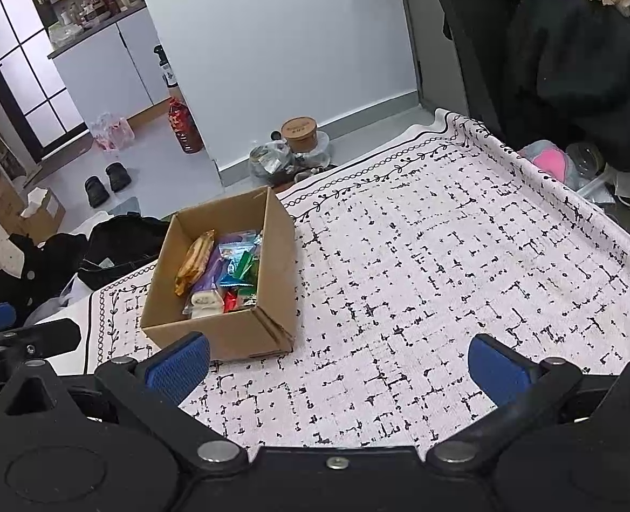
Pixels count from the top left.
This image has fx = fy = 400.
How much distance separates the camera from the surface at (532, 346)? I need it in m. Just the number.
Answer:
0.36
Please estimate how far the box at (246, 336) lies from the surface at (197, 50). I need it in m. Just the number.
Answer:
1.23
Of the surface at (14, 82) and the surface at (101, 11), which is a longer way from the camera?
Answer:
surface at (14, 82)
